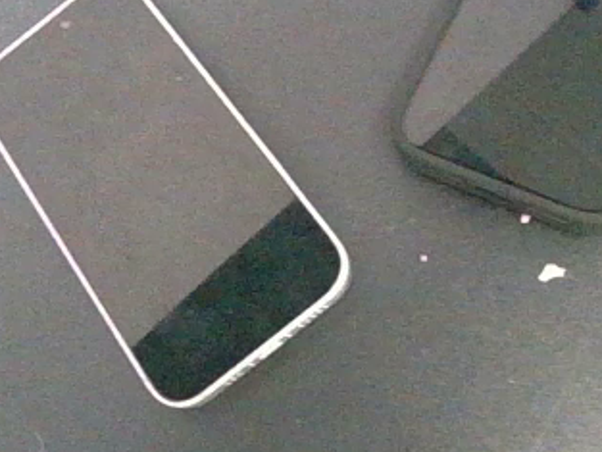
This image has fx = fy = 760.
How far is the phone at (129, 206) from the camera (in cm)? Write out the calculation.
Real size ~ 7.2 cm
Edges: (65, 257), (243, 119)
Size in the image = sqrt((243 - 65)**2 + (257 - 119)**2) = 225 px
Distance from the camera = focal length * real size / size in the image = 760 * 7.2 / 225 = 24.3 cm
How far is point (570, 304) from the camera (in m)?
0.21
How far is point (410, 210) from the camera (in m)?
0.23
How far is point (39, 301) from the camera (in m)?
0.24
